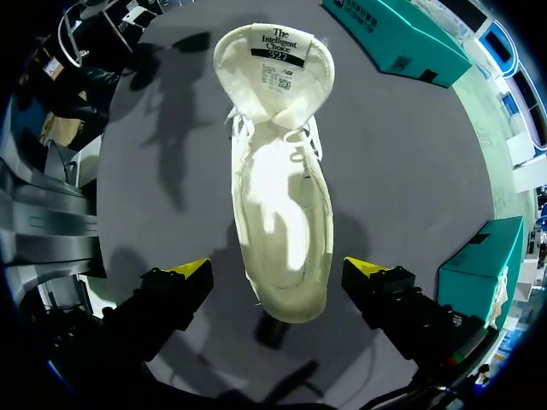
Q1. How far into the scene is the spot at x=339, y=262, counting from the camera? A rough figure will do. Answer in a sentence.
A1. It's 216 millimeters away.

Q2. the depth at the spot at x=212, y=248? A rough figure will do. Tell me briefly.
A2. About 218 millimeters from the camera.

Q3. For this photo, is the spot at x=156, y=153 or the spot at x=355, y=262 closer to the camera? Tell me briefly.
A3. The spot at x=355, y=262.

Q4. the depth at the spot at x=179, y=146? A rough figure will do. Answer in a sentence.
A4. Its depth is about 237 millimeters.

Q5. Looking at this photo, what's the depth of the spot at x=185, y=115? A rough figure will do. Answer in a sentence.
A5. It's roughly 245 millimeters from the lens.

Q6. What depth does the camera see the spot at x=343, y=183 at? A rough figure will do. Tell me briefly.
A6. 231 millimeters, roughly.

